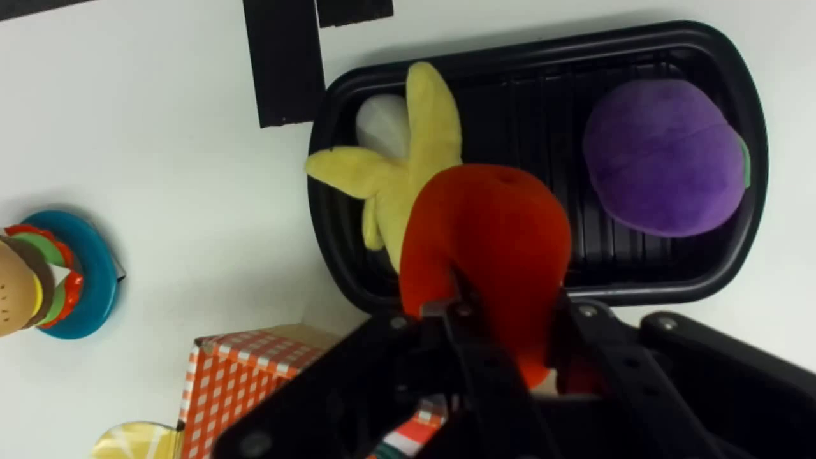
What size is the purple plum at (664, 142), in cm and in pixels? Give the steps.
True span ≈ 7.3 cm
Edges: (663, 79), (666, 237)
Apparent span = √((666 - 663)² + (237 - 79)²) = 158 px
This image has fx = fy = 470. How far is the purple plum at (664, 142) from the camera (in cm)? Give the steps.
Depth = focal length · true span / apparent span = 470 · 7.3 / 158 = 21.7 cm
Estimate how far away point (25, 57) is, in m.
0.344
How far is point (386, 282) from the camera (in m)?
0.306
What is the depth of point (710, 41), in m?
0.244
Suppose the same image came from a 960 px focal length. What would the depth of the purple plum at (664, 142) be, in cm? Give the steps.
Depth = focal length · true span / apparent span = 960 · 7.3 / 158 = 44.4 cm
